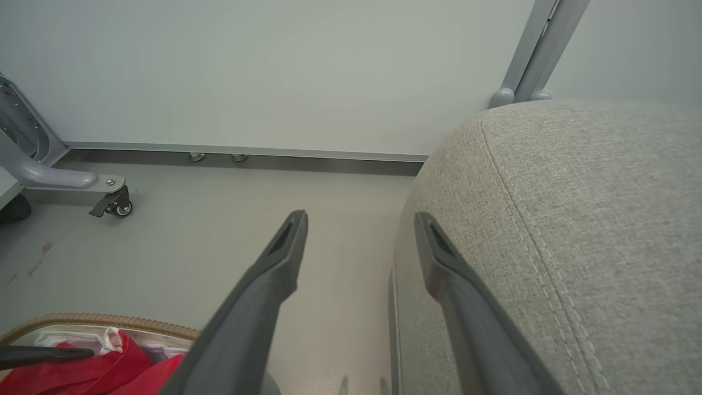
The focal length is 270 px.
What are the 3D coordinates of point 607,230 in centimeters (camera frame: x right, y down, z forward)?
(12.9, 1.7, 13.0)

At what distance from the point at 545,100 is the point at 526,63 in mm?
270

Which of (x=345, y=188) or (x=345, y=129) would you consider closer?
(x=345, y=129)

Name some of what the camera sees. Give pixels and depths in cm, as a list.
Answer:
- metal post (540,50): 42.1 cm
- basket (109,319): 27.0 cm
- wall (301,71): 46.0 cm
- caster (115,203): 51.1 cm
- seat (575,219): 13.9 cm

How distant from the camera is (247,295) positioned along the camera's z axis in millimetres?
71

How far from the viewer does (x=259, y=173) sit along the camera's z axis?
64.2 centimetres

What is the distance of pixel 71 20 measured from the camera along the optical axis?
40.2cm

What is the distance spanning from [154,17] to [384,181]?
512mm

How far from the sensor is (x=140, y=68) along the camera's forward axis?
1.514ft

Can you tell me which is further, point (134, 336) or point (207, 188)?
point (207, 188)

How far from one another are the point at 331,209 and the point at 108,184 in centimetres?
43.6

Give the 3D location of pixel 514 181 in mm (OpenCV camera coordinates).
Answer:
(106, -10, 172)

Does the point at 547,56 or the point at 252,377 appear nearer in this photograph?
the point at 252,377

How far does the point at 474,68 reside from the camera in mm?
446

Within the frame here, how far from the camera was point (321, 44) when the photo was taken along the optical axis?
428mm

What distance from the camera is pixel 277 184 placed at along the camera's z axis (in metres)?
0.62

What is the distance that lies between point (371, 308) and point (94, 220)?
1.937ft

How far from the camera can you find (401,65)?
44.7 cm
